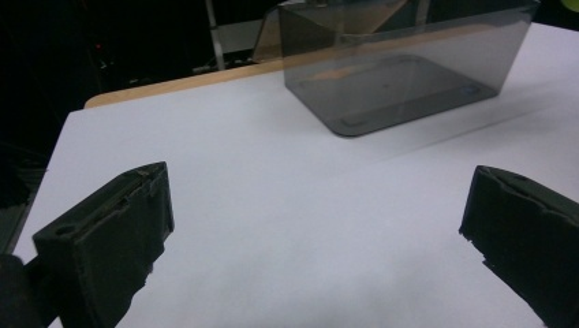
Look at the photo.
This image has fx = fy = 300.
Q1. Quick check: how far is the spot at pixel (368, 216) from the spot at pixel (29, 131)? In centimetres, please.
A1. 148.5 cm

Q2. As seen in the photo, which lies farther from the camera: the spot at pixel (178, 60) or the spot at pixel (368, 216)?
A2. the spot at pixel (178, 60)

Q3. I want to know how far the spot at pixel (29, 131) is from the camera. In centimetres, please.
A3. 118.8 cm

